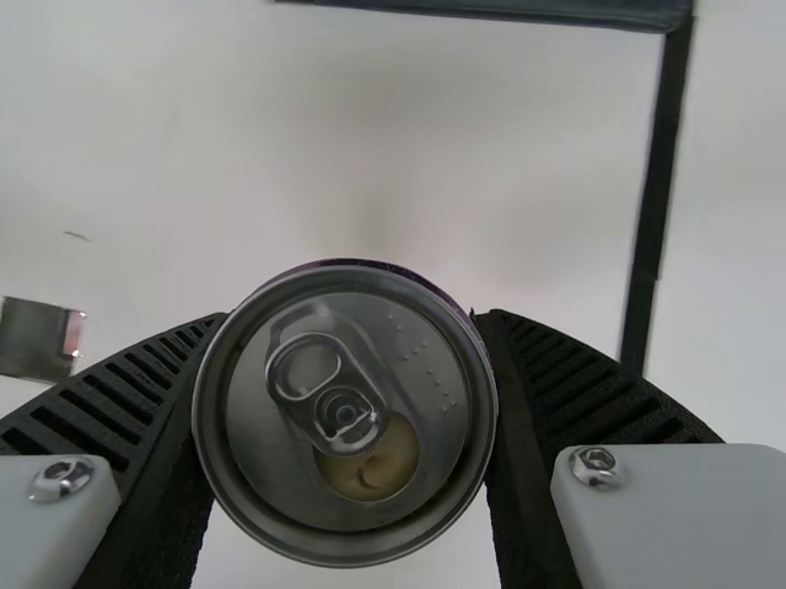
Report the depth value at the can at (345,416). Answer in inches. approx. 3.3 inches
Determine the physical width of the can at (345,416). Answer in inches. approx. 2.1 inches
